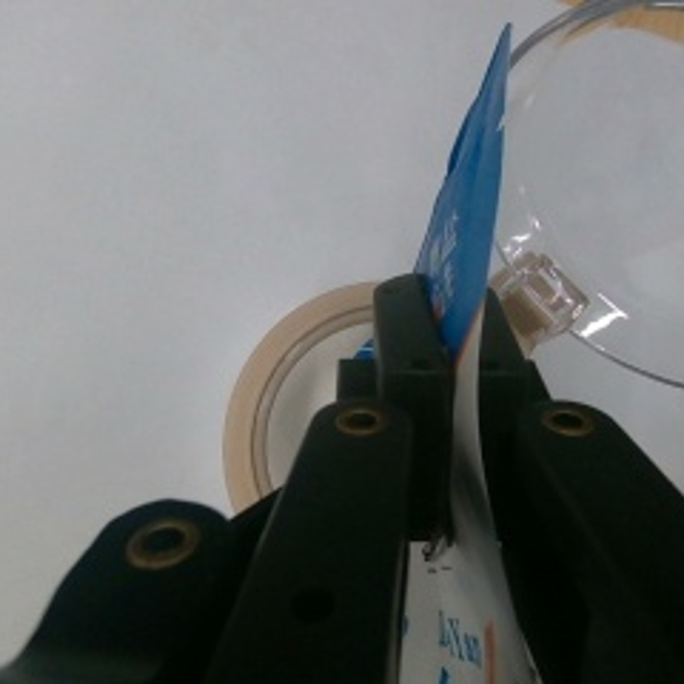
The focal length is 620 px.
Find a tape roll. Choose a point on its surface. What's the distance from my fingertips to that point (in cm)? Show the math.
Where the fingertips would meet: at (414, 315), depth ≈ 10.8 cm
Tape roll: at (280, 391), depth ≈ 14.8 cm
Forward = object depth − fingertip depth = 14.8 − 10.8 = 4.0 cm
Right of the fingertips ≈ -3.0 cm
Down from the fingertips ≈ 1.6 cm
Straight-line distance = √(forward² + right² + down²) = √(4.0² + (-3.0)² + 1.6²) = 5.2 cm
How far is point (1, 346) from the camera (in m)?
0.221
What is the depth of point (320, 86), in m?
0.259
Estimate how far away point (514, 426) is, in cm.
7.9
